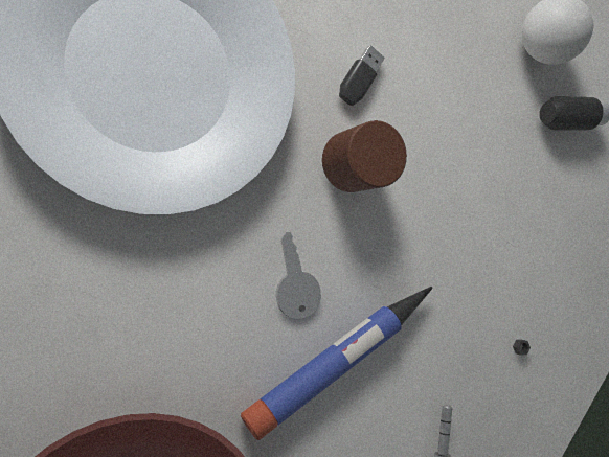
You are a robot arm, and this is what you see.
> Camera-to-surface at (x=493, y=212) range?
Approx. 38.3 centimeters
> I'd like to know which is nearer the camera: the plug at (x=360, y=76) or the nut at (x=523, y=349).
The plug
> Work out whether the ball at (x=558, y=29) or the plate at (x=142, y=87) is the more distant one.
The ball
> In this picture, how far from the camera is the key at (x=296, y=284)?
Approx. 32.5 centimeters
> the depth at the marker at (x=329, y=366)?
Approx. 31.7 centimeters
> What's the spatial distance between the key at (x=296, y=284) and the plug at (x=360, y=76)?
Approx. 12.6 centimeters
